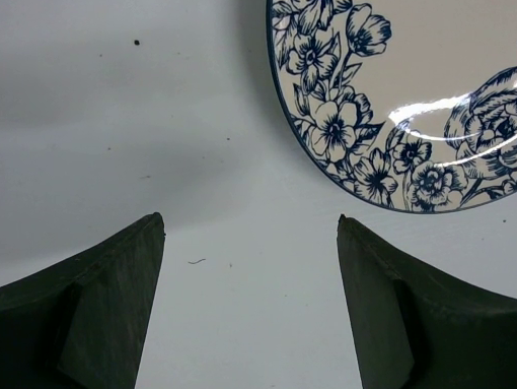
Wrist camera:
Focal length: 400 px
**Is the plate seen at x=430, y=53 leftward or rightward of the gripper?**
Right.

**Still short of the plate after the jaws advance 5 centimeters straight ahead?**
Yes.

